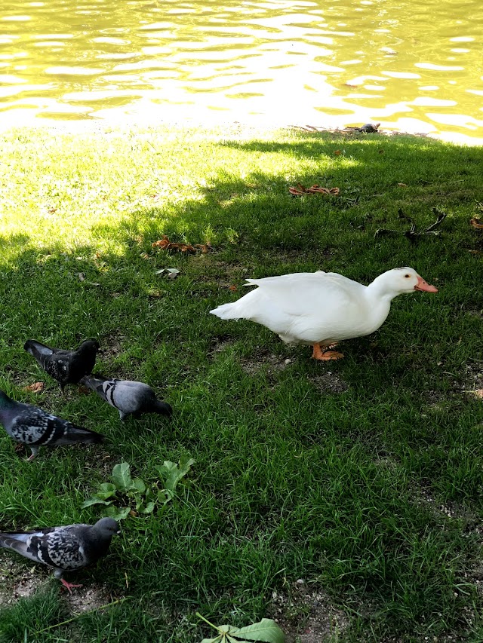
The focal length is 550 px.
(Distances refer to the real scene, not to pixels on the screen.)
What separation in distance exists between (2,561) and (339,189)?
5.21m

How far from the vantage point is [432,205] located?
5996 mm

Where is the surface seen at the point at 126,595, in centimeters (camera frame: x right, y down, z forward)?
(-51, 121, 243)

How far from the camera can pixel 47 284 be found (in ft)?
15.5

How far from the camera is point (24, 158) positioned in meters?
7.85

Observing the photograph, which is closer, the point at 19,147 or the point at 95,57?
the point at 19,147

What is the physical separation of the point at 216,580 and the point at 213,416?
1043 millimetres

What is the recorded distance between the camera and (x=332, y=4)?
2167 centimetres

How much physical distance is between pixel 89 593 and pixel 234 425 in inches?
46.9

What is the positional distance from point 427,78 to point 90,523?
49.1 feet

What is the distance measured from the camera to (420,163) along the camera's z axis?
7.39 m

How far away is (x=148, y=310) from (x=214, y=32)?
16.4m

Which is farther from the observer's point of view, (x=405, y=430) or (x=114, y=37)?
(x=114, y=37)

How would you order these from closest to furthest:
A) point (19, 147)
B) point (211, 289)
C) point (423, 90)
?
1. point (211, 289)
2. point (19, 147)
3. point (423, 90)

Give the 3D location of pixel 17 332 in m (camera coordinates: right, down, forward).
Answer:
(-1.69, 0.09, 4.14)

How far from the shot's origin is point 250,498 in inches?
112

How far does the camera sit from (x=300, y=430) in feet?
10.6

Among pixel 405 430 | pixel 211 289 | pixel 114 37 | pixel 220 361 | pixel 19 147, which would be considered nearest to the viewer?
pixel 405 430

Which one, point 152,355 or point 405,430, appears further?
point 152,355

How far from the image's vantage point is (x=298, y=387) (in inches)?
140

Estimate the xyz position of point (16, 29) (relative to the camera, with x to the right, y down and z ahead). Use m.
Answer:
(-7.28, -9.47, 17.81)

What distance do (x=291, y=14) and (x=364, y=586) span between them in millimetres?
21635

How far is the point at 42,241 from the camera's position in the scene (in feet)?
18.0
